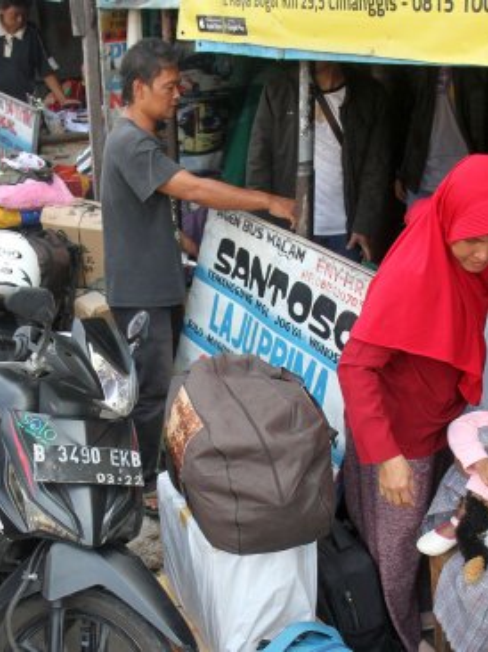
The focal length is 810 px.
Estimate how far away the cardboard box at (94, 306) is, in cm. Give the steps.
Opposite edges: (74, 305), (108, 305)
True span ≈ 19.3 cm
Span in pixels = 108 - 74 = 34 px
Depth = focal length × true span / span in pixels = 810 × 19.3 / 34 = 459.8 cm
